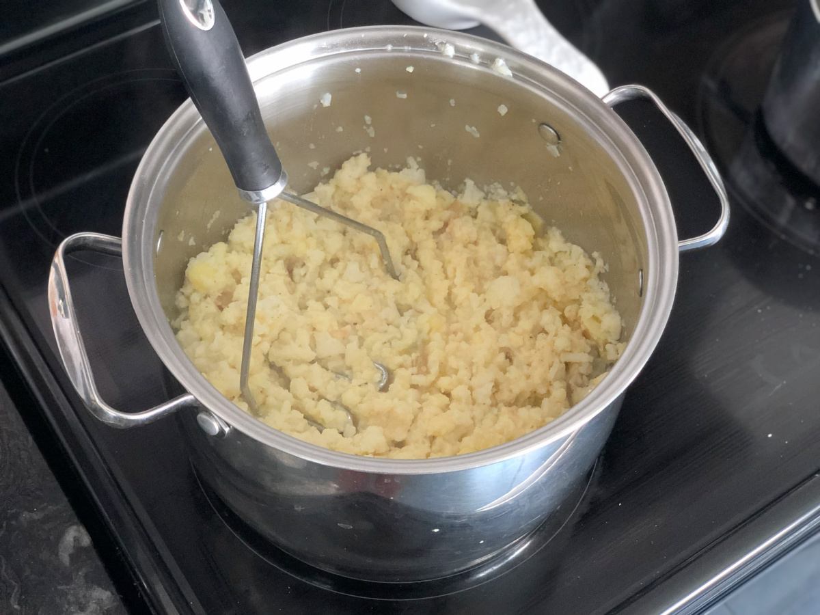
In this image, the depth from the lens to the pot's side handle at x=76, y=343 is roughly 46.1 centimeters.
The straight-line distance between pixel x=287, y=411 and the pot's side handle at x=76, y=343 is 12.4 centimeters.
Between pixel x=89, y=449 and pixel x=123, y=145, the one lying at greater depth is pixel x=123, y=145.
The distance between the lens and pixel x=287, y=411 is 55.1 centimeters.
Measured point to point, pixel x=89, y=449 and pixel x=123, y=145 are 18.9 centimeters apart.
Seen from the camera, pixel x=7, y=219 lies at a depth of 62.8 centimeters.
